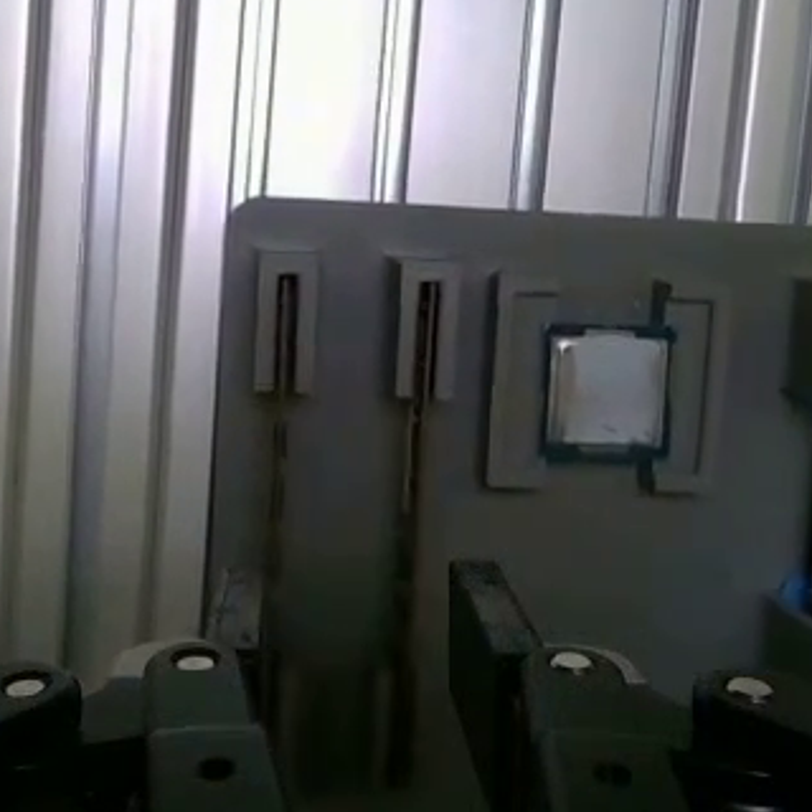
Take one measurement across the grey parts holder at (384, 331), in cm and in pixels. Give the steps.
True size ≈ 17.1 cm
Opposite edges: (213, 518), (808, 548)
Apparent size = √((808 - 213)² + (548 - 518)²) = 596 px
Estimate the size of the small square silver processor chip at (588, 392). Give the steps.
True size ≈ 3.3 cm
Opposite edges: (546, 392), (666, 392)
Apparent size = 666 - 546 = 120 px
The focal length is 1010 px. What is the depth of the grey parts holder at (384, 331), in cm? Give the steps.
Depth = focal length × true size / apparent size = 1010 × 17.1 / 596 = 29.0 cm
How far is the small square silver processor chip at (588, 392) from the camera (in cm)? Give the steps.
Depth = focal length × true size / apparent size = 1010 × 3.3 / 120 = 27.8 cm
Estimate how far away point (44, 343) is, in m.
0.279
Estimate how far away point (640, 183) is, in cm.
28.2
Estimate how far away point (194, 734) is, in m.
0.096
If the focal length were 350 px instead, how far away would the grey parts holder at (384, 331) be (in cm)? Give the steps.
Depth = focal length × true size / apparent size = 350 × 17.1 / 596 = 10.0 cm
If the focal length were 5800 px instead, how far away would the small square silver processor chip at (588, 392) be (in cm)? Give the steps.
Depth = focal length × true size / apparent size = 5800 × 3.3 / 120 = 159.5 cm
